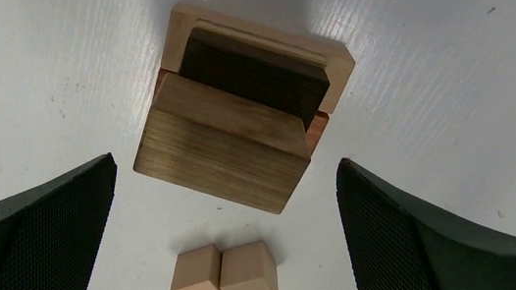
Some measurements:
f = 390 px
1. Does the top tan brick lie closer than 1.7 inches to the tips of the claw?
Yes.
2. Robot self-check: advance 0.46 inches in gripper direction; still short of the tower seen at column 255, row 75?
Yes.
